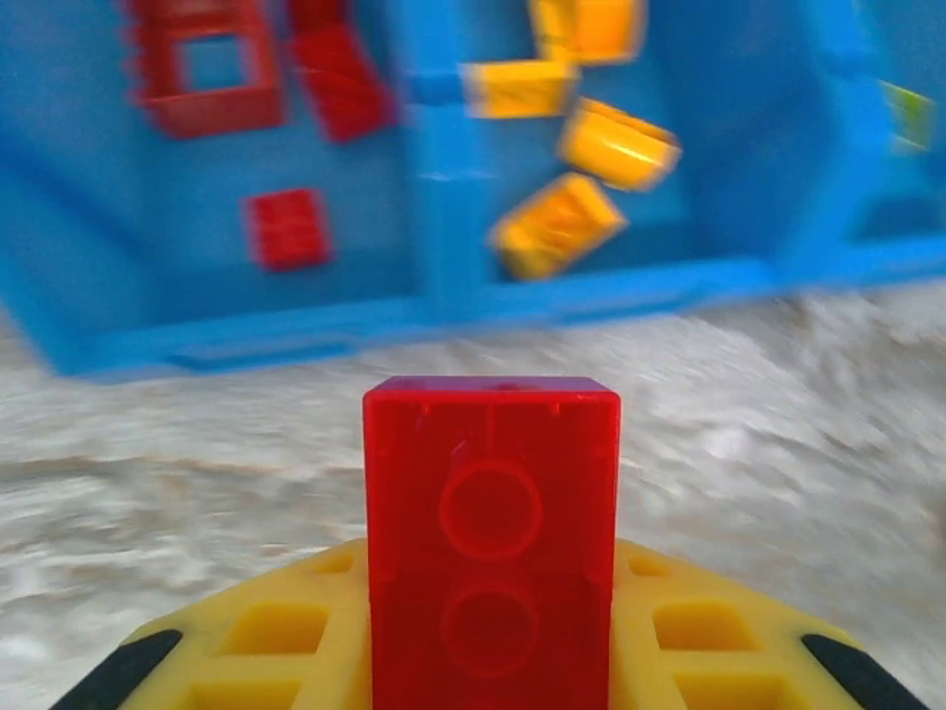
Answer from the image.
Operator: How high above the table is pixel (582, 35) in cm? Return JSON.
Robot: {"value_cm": 3.3}
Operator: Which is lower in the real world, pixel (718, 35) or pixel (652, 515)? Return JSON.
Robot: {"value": "pixel (652, 515)"}
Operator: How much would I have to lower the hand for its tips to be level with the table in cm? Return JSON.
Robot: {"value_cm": 18.4}
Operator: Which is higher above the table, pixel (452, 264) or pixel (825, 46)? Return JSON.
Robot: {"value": "pixel (825, 46)"}
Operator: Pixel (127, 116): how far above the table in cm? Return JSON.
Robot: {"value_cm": 1.6}
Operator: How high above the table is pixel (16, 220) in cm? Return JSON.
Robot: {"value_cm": 8.1}
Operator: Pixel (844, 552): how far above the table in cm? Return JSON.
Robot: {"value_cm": 0.0}
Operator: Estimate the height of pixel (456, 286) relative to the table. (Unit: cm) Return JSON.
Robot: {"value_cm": 7.4}
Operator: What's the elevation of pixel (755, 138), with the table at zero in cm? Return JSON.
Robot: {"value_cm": 7.0}
